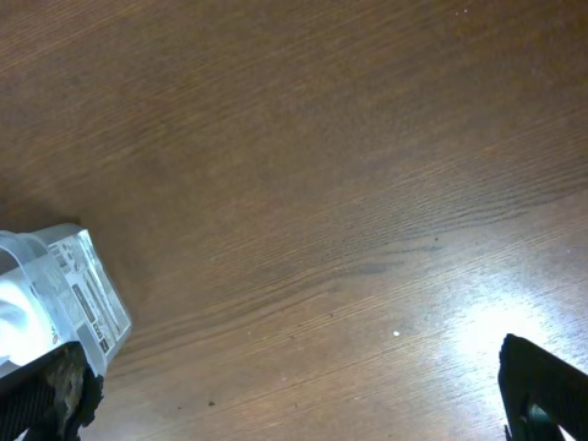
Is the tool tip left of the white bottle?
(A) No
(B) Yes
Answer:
(A) No
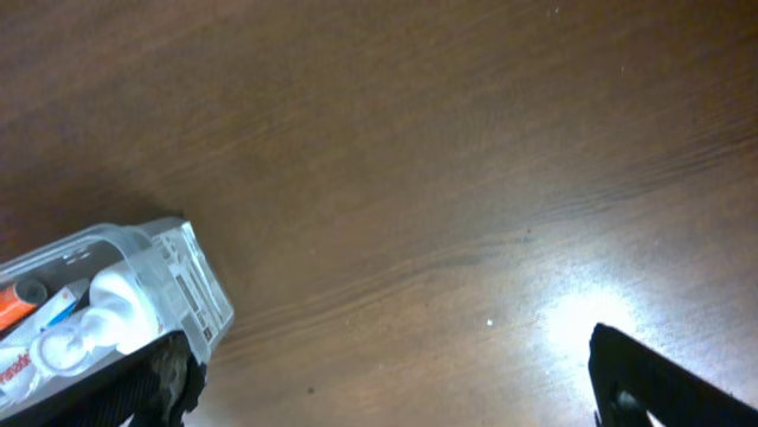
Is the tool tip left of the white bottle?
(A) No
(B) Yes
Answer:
(A) No
